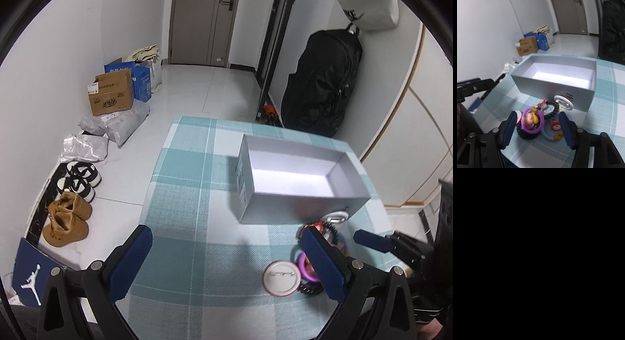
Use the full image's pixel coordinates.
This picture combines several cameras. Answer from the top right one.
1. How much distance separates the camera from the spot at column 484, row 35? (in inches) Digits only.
29.2
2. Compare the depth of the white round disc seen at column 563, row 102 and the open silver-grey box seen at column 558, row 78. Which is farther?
open silver-grey box
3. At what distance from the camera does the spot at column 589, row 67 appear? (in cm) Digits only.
18.1
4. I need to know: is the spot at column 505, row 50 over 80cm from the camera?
Yes
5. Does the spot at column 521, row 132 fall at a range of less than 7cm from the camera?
No
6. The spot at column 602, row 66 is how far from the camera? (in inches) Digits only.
9.2
